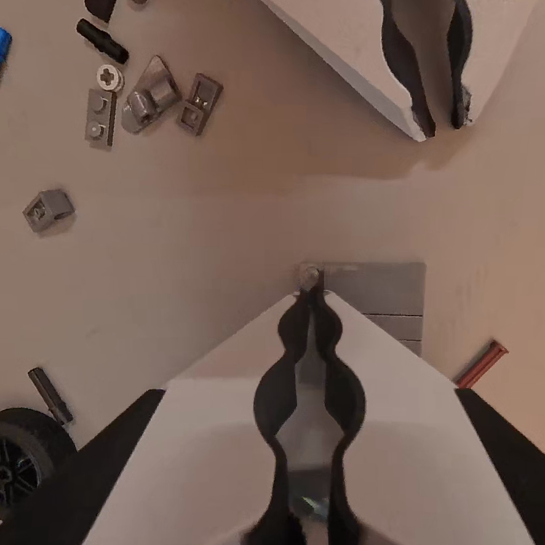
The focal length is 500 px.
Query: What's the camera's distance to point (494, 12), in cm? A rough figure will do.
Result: 11 centimetres.
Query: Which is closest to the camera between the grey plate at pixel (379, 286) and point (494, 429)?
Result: Point (494, 429).
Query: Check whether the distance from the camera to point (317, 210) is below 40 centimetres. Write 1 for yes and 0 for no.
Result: 1
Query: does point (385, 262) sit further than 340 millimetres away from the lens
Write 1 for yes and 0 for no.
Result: 0
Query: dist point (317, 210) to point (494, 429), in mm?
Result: 99 millimetres.
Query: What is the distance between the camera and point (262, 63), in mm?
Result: 164 millimetres.
